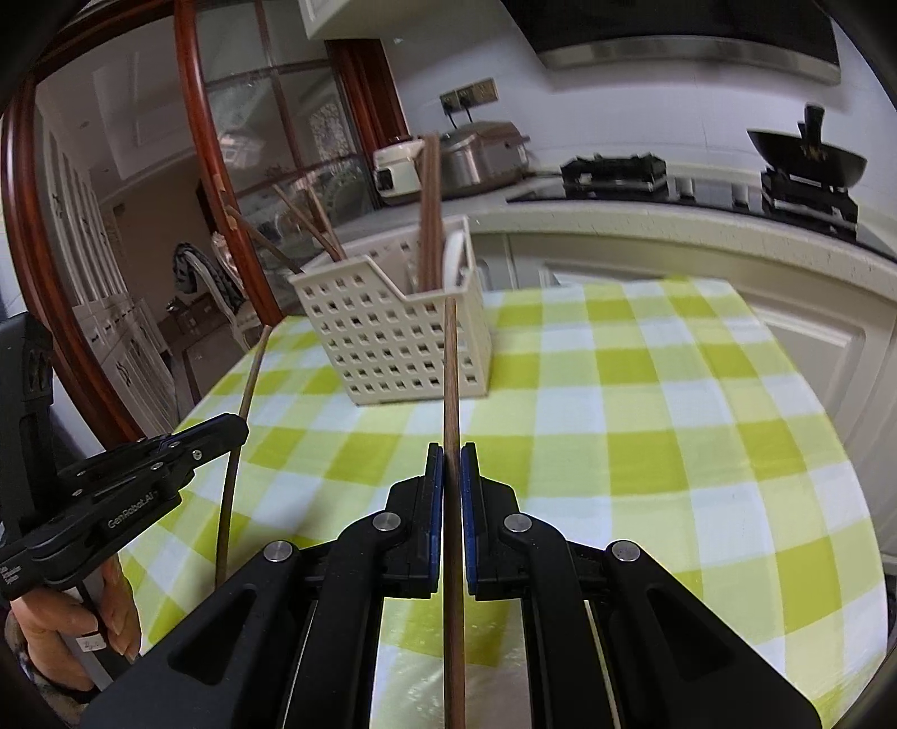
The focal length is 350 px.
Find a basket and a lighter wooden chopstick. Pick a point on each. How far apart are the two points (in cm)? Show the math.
Basket: pixel (381, 335), depth ≈ 29.1 cm
Lighter wooden chopstick: pixel (331, 247), depth ≈ 31.8 cm
Gap in the image plane ≈ 11.2 cm
Depth gap = 31.8 - 29.1 = 2.7 cm
Total distance = √(gap in the image plane² + depth gap²) = √(11.2² + 2.7²) = 11.5 cm
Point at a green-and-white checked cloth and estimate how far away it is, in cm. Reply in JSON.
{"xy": [646, 414], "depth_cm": 24.3}
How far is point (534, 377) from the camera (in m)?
0.32
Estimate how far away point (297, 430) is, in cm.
33.9
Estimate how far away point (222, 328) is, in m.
3.73
